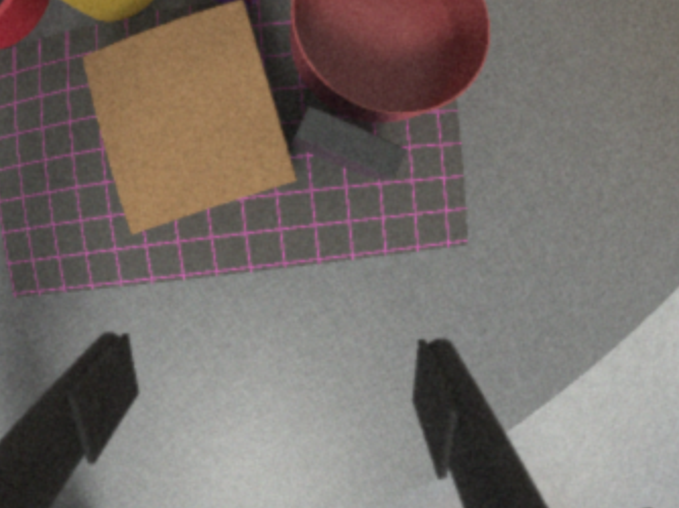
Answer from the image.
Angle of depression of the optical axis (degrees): 77°
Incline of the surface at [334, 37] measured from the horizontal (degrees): 0°
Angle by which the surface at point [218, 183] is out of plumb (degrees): 90°
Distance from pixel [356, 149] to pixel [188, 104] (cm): 10.8 cm
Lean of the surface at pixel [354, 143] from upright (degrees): 90°
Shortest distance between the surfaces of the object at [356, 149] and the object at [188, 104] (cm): 0.5 cm
